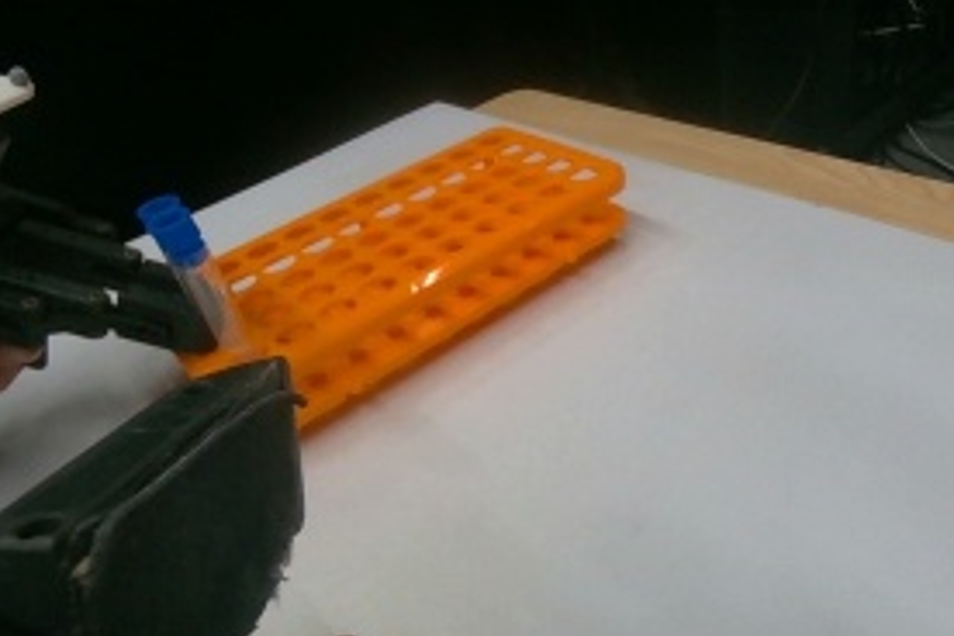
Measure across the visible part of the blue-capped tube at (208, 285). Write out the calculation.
Physical size ≈ 7.0 cm
Edges: (153, 197), (247, 347)
Size in pixels = √((247 - 153)² + (347 - 197)²) = 177 px
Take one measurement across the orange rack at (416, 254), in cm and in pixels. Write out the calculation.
Physical size ≈ 23.7 cm
Edges: (196, 375), (613, 166)
Size in pixels = √((613 - 196)² + (375 - 166)²) = 466 px
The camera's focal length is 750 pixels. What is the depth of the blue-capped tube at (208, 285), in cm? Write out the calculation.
Distance from the camera = focal length · physical size / size in pixels = 750 · 7.0 / 177 = 29.7 cm
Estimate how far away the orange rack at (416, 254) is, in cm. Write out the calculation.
Distance from the camera = focal length · physical size / size in pixels = 750 · 23.7 / 466 = 38.1 cm
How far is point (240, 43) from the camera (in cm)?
105.9
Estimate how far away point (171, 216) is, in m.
0.283
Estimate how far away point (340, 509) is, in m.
0.314
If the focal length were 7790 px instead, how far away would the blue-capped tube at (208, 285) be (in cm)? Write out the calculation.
Distance from the camera = focal length · physical size / size in pixels = 7790 · 7.0 / 177 = 308.1 cm
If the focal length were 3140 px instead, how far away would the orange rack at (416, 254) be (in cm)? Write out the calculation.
Distance from the camera = focal length · physical size / size in pixels = 3140 · 23.7 / 466 = 159.7 cm
